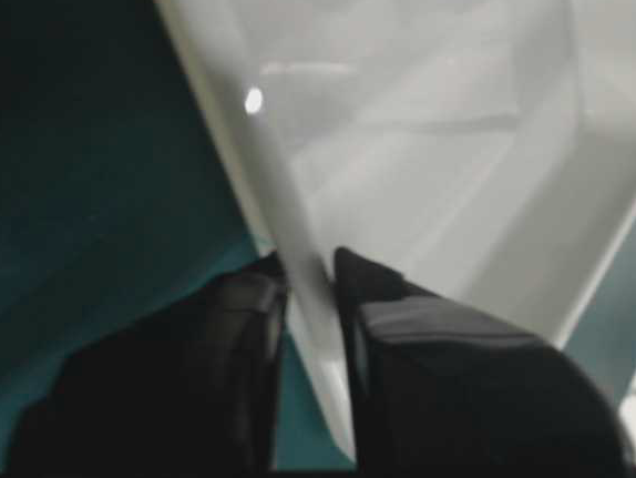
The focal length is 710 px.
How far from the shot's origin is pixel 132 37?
159mm

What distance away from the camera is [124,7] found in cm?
15.6

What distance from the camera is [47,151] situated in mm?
147

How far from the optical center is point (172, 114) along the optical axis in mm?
170

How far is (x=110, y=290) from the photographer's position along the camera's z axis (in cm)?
16.4

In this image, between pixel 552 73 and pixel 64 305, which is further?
pixel 552 73

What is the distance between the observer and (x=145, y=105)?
164 millimetres

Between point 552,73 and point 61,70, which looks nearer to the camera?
point 61,70

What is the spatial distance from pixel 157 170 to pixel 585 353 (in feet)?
1.094

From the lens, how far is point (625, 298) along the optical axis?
47.4 cm

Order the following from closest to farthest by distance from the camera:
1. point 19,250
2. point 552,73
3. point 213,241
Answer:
1. point 19,250
2. point 213,241
3. point 552,73

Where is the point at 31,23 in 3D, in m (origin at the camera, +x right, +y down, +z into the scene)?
(-0.057, -0.043, 0.139)

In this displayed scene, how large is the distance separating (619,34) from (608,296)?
6.73 inches

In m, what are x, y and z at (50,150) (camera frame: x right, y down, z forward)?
(-0.056, -0.019, 0.147)

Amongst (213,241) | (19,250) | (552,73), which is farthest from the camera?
(552,73)

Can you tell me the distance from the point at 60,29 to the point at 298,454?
0.148 meters

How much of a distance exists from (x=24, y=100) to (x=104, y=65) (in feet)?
0.068

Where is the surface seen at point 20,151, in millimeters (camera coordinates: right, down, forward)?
(-60, -18, 142)

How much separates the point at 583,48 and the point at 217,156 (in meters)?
0.249

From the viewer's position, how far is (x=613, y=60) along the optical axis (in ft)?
1.181

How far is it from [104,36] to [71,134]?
0.91 inches

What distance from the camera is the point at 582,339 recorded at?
414mm

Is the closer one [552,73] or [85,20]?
[85,20]
